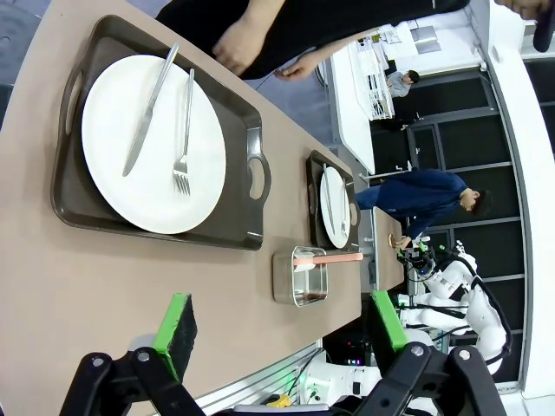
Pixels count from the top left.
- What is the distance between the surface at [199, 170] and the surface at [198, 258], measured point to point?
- 0.14 m
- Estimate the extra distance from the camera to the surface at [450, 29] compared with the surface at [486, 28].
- The surface at [450, 29] is 0.61 m farther back.
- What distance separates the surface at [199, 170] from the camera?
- The surface at [199, 170] sits about 0.48 m away.
